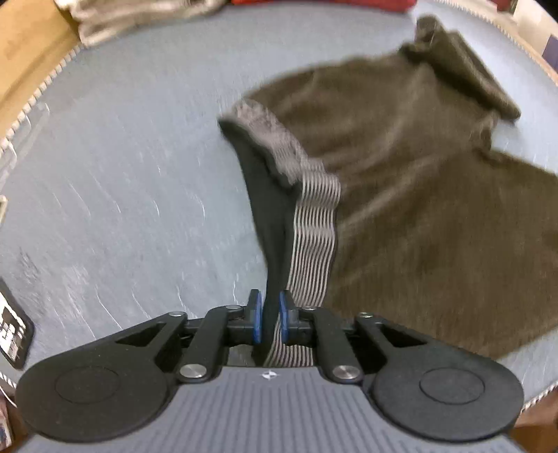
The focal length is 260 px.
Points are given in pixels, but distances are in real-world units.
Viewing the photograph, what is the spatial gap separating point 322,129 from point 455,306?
0.240 meters

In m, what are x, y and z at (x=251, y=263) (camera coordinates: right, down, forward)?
(-0.019, 0.029, 0.230)

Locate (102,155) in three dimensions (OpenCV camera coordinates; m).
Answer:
(-0.247, -0.108, 0.313)

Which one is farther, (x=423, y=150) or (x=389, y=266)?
(x=423, y=150)

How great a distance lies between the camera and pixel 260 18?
1.654 feet

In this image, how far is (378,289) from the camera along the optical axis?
0.204 metres

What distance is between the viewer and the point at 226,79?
1.201ft

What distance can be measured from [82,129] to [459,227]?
57.5 cm

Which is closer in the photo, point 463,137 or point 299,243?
point 299,243

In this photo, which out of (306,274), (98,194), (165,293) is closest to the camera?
(306,274)

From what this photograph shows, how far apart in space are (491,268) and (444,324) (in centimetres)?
8.7

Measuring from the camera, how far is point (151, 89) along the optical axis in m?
0.378

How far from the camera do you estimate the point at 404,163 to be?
0.249 meters

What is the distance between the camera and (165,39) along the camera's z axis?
49.2cm

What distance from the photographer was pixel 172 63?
0.417 meters

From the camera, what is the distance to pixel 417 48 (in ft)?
1.159

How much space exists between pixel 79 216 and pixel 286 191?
0.262 meters

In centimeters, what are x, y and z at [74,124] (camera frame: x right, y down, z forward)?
(-38.2, -20.2, 36.5)

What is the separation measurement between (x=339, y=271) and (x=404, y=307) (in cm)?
6.6

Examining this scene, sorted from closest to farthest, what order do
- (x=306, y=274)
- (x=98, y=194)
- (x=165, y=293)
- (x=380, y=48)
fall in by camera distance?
(x=306, y=274) < (x=165, y=293) < (x=98, y=194) < (x=380, y=48)

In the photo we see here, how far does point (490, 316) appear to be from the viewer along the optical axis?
7.22 inches

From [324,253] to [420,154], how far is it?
0.172 meters
